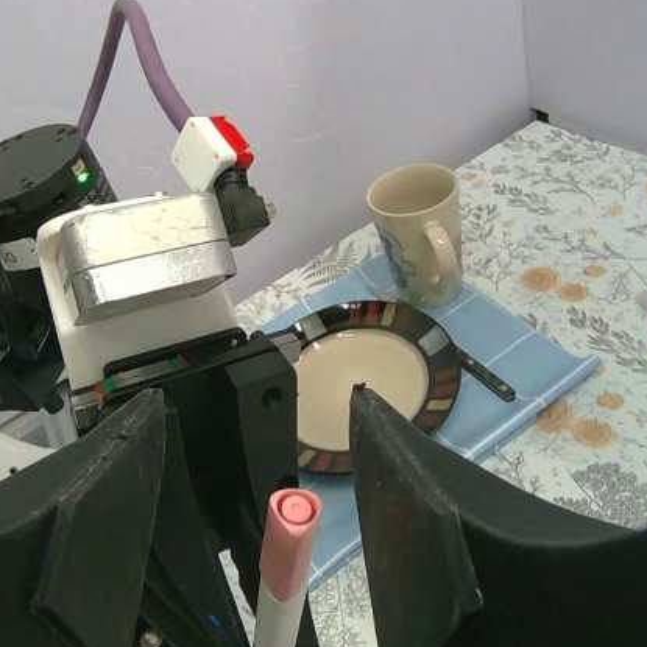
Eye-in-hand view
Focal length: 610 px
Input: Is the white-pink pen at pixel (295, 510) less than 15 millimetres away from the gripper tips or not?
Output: No.
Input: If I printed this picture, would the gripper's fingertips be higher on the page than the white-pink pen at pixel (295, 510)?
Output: Yes.
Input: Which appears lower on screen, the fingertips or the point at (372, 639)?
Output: The point at (372, 639).
